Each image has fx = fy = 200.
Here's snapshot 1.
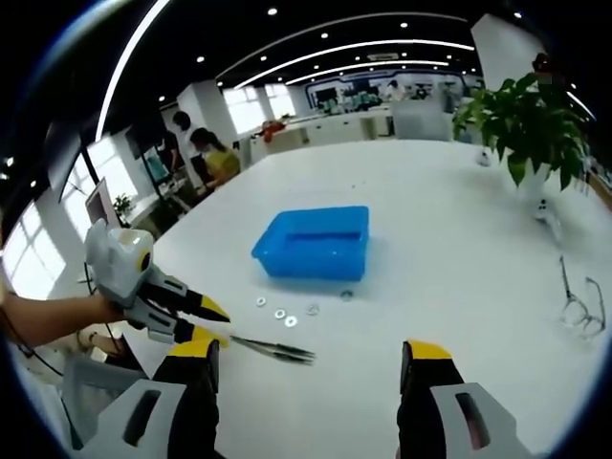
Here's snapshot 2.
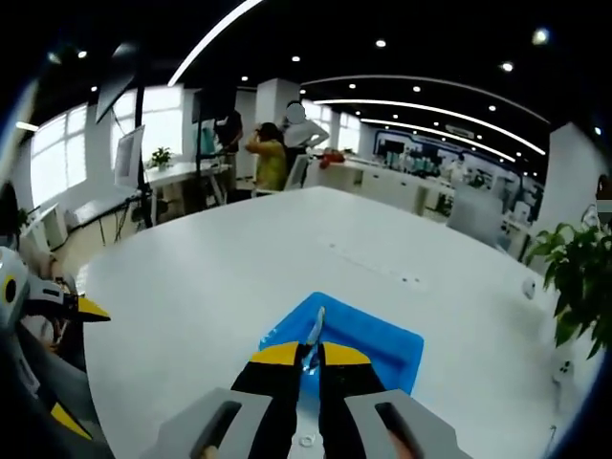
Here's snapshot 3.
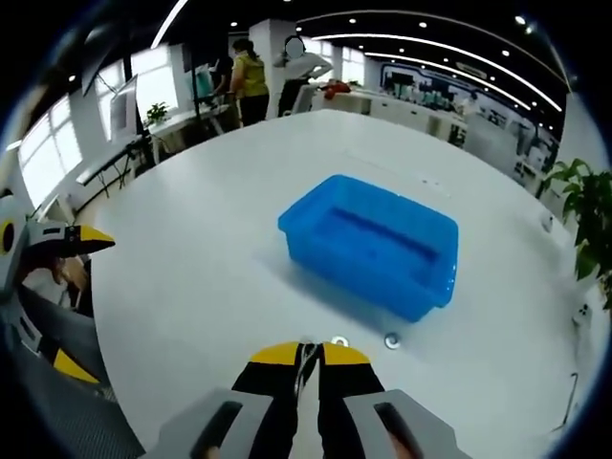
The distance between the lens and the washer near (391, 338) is 155 millimetres.
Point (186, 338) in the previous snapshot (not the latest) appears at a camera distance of 228 millimetres.
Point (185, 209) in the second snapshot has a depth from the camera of 2246 millimetres.
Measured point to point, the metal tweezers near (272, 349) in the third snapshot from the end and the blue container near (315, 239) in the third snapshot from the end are 206 millimetres apart.
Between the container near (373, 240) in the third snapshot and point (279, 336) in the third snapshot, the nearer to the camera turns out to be point (279, 336) in the third snapshot.
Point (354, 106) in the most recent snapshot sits 2584 millimetres from the camera.
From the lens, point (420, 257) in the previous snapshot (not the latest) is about 491 millimetres away.
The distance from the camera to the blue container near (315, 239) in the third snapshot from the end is 364 millimetres.
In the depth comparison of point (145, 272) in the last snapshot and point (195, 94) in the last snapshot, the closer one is point (145, 272) in the last snapshot.
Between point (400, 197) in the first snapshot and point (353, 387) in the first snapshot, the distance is 384 millimetres.
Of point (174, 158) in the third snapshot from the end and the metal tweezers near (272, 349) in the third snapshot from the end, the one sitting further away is point (174, 158) in the third snapshot from the end.
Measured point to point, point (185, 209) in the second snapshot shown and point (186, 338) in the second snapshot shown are 2531 millimetres apart.
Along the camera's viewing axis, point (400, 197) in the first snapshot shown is 408 millimetres out.
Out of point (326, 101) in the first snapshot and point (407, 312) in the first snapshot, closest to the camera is point (407, 312) in the first snapshot.
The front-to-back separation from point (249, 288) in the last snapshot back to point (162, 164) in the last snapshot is 283 millimetres.
